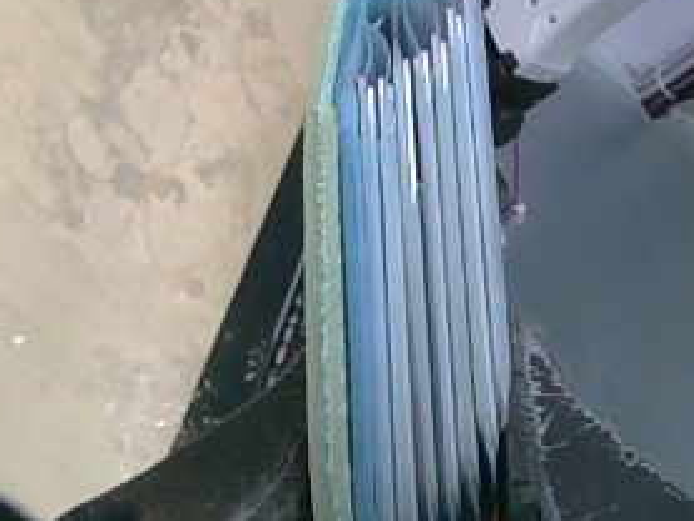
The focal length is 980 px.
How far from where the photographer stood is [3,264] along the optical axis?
55.1 cm

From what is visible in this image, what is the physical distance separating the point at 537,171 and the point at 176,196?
0.336 metres

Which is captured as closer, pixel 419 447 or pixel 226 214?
pixel 419 447

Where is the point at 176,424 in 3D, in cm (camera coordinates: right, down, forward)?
(-9.1, 8.9, 56.5)

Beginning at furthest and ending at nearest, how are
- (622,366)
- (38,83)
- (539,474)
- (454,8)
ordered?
1. (622,366)
2. (38,83)
3. (454,8)
4. (539,474)

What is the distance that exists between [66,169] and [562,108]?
47.7 centimetres

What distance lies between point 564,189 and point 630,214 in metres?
0.082

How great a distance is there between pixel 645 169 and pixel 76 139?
553 mm

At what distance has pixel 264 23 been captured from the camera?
73.6 centimetres

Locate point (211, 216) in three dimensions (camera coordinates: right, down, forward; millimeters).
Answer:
(-84, -29, 637)

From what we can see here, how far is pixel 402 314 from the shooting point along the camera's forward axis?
9.6 centimetres

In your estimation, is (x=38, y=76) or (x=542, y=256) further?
(x=542, y=256)

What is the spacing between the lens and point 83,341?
1.829ft

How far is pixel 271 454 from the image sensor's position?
0.313 ft

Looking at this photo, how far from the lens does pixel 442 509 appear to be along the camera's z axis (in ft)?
0.307

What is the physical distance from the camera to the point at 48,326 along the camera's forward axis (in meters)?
0.549

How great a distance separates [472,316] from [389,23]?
3.3cm

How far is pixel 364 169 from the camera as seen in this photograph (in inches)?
3.90

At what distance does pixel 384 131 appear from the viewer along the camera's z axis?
0.335 feet

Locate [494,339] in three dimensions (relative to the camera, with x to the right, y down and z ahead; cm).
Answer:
(1.6, 0.8, 10.6)

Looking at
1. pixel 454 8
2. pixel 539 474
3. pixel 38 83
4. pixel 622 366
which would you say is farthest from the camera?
pixel 622 366

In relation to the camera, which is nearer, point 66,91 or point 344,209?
point 344,209

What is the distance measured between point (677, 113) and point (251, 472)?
100.4 centimetres
